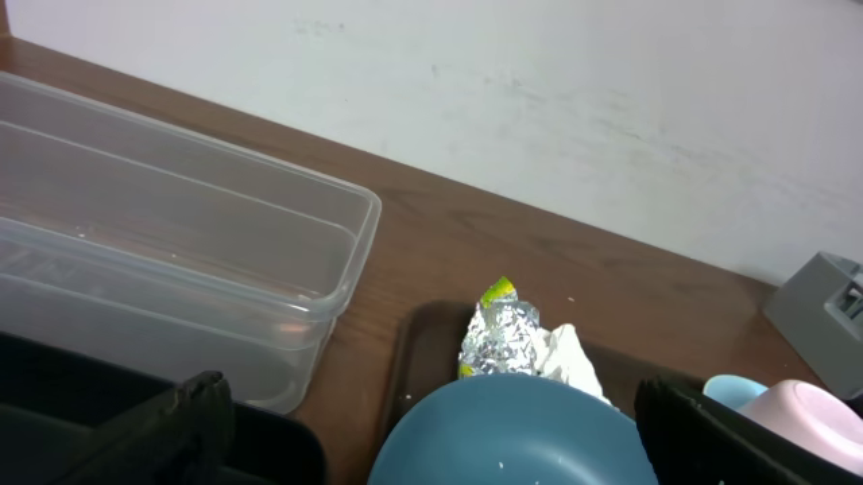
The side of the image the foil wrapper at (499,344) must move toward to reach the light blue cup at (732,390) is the right.
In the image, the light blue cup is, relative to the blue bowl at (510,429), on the right.
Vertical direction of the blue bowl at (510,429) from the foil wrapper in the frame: down
